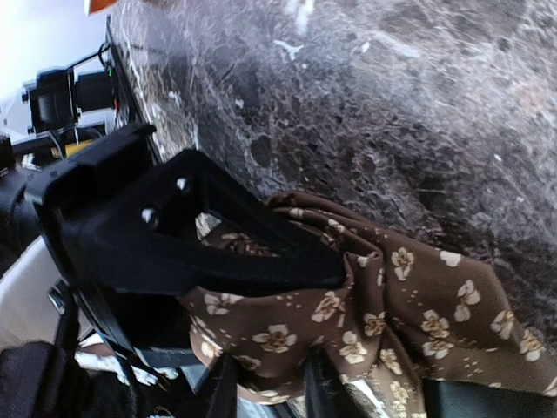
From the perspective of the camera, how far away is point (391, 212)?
0.090 metres

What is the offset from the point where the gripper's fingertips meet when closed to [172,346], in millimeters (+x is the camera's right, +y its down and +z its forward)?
(-40, 3, 14)

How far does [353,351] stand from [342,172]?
6.3 cm

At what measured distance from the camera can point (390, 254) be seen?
0.276 feet

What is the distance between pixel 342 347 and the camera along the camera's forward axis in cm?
9.0

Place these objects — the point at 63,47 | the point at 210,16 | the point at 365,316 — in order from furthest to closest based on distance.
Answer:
the point at 63,47 > the point at 210,16 > the point at 365,316

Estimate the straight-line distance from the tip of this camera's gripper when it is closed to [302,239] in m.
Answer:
0.044

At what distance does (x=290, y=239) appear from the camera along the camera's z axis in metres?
0.093

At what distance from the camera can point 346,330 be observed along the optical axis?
9.0 cm

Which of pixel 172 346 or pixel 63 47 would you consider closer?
pixel 172 346

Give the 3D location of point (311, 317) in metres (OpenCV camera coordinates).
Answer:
(0.012, 0.031, 0.081)

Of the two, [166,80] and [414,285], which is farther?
[166,80]

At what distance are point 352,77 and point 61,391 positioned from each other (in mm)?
137

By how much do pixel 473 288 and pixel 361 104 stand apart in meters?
0.064

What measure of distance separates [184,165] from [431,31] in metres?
0.096

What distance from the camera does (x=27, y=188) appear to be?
77 mm

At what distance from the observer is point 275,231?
0.096 meters

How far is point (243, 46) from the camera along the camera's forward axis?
0.426 ft

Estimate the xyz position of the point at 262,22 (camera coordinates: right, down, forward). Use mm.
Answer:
(-4, -83, 114)

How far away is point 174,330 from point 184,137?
15.2cm

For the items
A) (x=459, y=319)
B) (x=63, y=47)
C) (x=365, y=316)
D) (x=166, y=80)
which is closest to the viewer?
(x=459, y=319)

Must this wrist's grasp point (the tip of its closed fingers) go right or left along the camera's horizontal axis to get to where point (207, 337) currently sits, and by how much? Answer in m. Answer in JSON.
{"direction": "left", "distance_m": 0.020}

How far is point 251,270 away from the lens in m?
0.083

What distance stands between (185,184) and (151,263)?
38mm

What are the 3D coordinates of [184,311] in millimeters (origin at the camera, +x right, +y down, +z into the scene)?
(-38, 45, 124)

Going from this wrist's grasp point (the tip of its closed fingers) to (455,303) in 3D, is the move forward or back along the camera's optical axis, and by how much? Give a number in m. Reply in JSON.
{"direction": "back", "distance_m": 0.026}

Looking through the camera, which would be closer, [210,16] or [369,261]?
[369,261]
